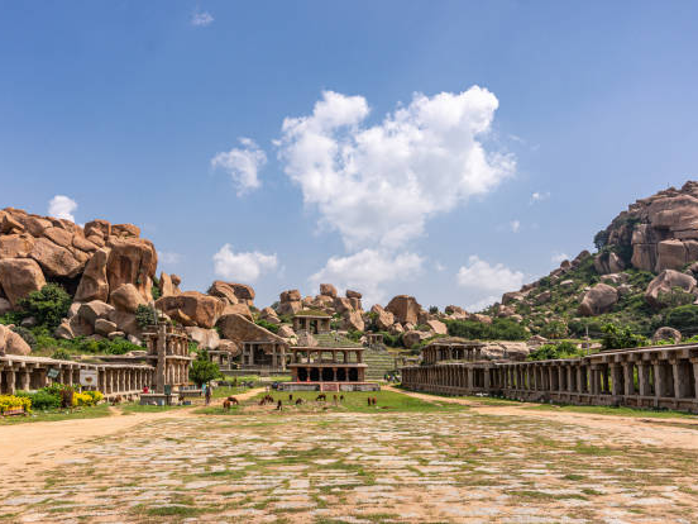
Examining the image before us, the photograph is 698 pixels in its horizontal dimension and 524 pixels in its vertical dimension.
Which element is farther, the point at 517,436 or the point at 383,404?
the point at 383,404

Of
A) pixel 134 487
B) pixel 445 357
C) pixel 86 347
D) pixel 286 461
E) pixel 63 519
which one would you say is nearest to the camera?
pixel 63 519

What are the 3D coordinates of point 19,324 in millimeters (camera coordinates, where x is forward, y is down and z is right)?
(76245, 9058, -47543)

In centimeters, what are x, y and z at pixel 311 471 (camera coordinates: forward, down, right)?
(920, 365, -65)

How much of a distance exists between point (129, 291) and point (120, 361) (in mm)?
19303

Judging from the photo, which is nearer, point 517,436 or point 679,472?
point 679,472

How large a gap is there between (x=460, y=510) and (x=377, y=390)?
47142mm

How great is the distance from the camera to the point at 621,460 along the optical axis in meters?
10.2

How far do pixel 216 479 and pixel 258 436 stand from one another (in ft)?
23.7

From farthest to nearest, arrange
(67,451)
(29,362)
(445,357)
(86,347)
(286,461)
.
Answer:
(86,347), (445,357), (29,362), (67,451), (286,461)

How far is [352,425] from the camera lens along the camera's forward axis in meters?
18.4

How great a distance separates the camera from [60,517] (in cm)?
634

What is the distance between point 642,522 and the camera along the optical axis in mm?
5624

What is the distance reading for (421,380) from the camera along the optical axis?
63.0 metres

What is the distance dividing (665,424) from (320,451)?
42.9 ft

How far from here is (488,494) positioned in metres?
7.15

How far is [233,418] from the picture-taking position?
77.9ft

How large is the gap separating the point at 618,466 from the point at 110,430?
15.9 meters

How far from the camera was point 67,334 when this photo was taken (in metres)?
74.9

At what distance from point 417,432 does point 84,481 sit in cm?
980

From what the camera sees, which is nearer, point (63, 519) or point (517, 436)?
point (63, 519)

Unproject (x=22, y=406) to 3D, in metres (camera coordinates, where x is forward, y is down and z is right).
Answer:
(25.65, 7.04, -15.87)

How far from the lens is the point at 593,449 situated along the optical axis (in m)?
11.7
